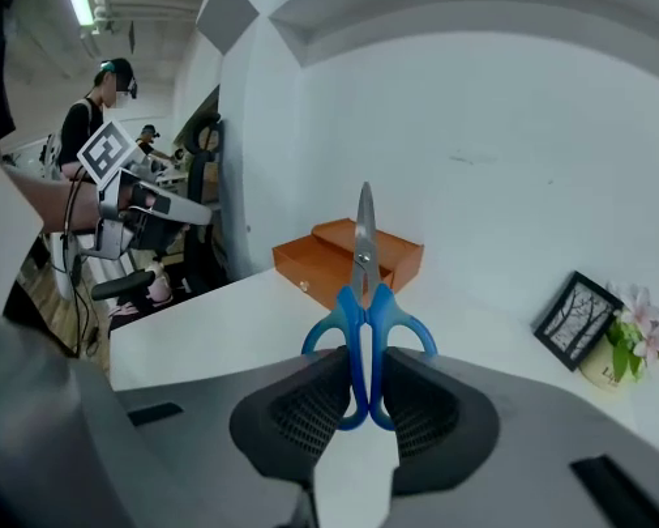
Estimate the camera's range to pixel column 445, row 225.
Roughly 0.407 m.

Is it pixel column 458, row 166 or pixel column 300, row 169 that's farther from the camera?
The more distant is pixel column 300, row 169.

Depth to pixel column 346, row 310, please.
Estimated at 0.115 m.

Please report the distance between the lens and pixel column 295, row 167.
It's 0.752 m away.

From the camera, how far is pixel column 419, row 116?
Depth: 0.362 m.

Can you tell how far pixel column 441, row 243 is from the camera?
Estimated at 0.428 m.

